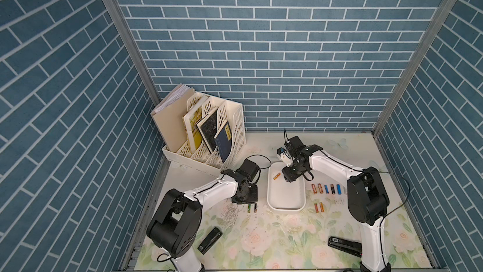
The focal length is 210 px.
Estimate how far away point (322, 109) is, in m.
1.152
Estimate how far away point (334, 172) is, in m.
0.625
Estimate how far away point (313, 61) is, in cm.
94.9
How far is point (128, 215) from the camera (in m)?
0.875
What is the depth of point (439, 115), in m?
0.822
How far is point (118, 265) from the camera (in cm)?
82.1
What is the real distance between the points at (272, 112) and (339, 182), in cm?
64.2
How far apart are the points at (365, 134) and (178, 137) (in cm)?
102.5
